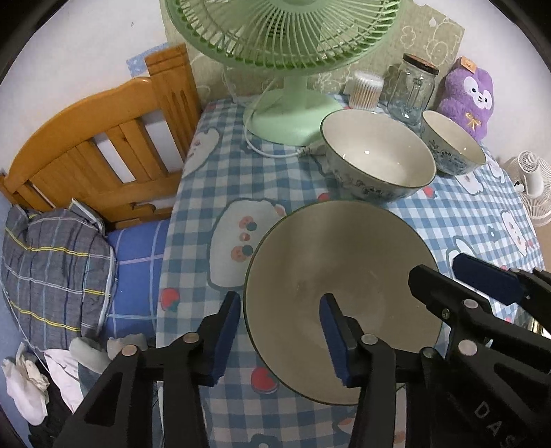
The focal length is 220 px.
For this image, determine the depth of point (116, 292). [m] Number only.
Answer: 0.462
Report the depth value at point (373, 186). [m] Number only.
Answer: 0.167
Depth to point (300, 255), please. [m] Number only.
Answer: 0.138
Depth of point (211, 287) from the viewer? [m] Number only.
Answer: 0.180
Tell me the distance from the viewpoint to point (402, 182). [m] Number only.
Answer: 0.211
